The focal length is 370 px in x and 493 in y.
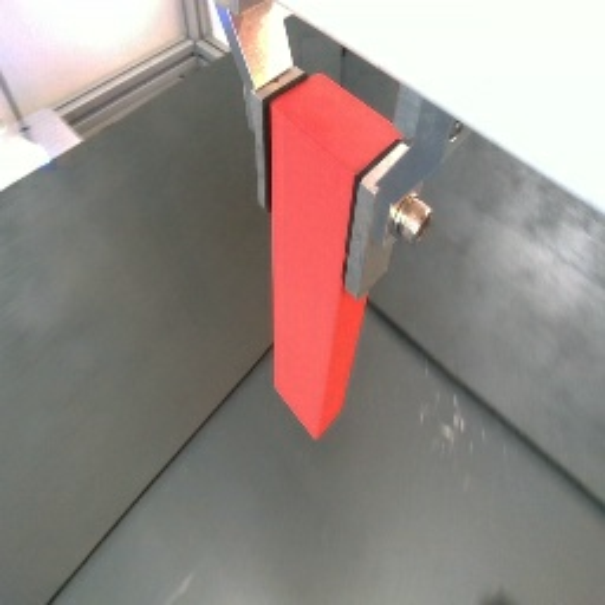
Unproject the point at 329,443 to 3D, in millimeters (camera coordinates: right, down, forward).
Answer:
(32, 98, 349)

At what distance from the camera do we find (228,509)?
320 millimetres

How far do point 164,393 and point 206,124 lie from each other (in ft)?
0.62

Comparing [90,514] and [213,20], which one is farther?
[213,20]

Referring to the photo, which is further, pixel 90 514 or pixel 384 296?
pixel 384 296

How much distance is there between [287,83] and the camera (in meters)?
0.13

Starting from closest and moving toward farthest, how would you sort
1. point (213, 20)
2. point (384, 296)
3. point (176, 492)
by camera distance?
point (176, 492) < point (384, 296) < point (213, 20)

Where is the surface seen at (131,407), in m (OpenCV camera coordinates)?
(-0.139, 0.065, 0.312)

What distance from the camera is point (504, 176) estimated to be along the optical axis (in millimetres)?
353

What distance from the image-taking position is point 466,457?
34.3 centimetres

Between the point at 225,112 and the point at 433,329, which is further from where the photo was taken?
the point at 433,329

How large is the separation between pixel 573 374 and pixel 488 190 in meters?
0.15

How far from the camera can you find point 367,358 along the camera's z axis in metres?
0.39

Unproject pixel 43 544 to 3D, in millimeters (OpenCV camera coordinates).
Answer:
(-191, 137, 279)

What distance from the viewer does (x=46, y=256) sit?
27.6 cm

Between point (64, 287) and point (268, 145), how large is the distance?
8.81 inches

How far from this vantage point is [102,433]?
30.0 centimetres

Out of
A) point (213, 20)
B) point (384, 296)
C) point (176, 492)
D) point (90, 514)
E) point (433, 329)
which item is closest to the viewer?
point (90, 514)

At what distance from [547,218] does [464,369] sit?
0.421 ft

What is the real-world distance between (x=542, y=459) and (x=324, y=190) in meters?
0.34

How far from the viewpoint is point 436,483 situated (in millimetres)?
332

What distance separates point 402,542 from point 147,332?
10.03 inches

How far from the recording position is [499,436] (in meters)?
0.35
